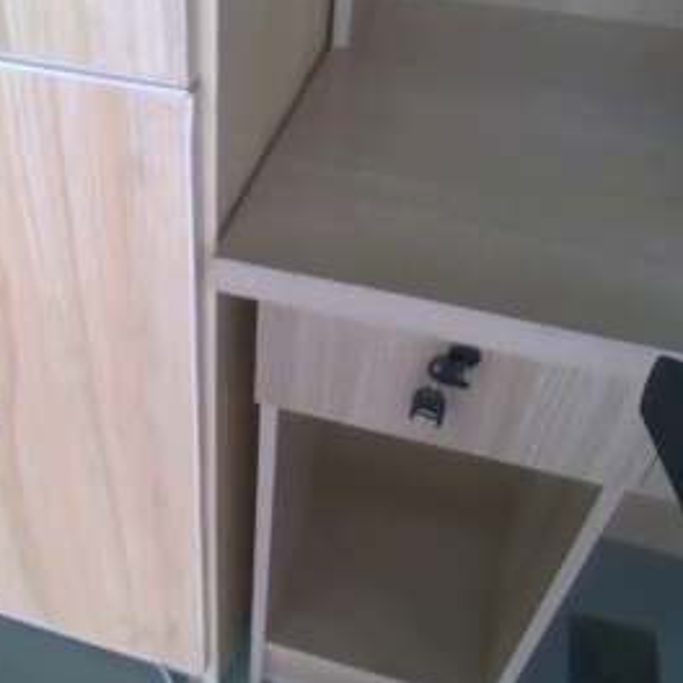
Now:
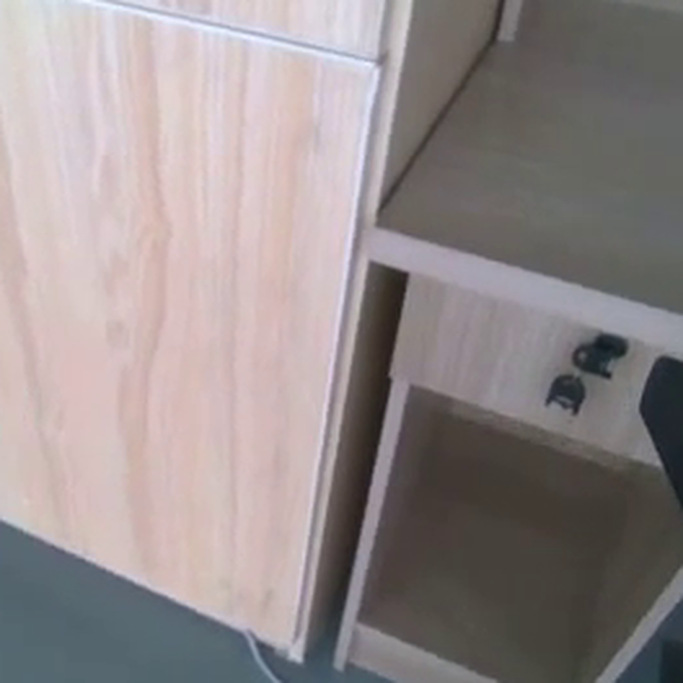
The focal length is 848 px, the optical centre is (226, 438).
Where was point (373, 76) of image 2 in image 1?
[187, 104]
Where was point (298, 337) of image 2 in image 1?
[156, 372]
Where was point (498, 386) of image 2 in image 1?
[361, 404]
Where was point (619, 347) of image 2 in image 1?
[472, 357]
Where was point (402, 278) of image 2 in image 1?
[251, 306]
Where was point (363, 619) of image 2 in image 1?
[271, 639]
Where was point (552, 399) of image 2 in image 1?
[415, 412]
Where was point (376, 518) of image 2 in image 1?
[266, 541]
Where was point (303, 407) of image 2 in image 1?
[174, 441]
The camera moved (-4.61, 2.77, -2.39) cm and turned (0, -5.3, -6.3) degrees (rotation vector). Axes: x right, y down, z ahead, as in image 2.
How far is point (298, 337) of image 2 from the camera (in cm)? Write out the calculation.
In image 1: (156, 372)
Lens distortion: small
Without the rotation = (156, 372) rotated by (0, 5.3, 6.3) degrees = (242, 369)
Parallax in x = 242 - 298 = -56 px
Pixels from centre = 242 - 226 = 16 px
Depth = (focal length * move right - pixels from centre * move ahead) / parallax = (848 * (-4.61) - 16 * (-2.39)) / (-56) = (-3909.28 - (-38.24)) / (-56) = -3871.04 / (-56) = 69.1 cm
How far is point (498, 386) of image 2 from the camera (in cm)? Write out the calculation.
In image 1: (361, 404)
Lens distortion: small
Without the rotation = (361, 404) rotated by (0, 5.3, 6.3) degrees = (446, 423)
Parallax in x = 446 - 498 = -52 px
Pixels from centre = 446 - 226 = 220 px
Depth = (focal length * move right - pixels from centre * move ahead) / parallax = (848 * (-4.61) - 220 * (-2.39)) / (-52) = (-3909.28 - (-525.8)) / (-52) = -3383.48 / (-52) = 65.1 cm
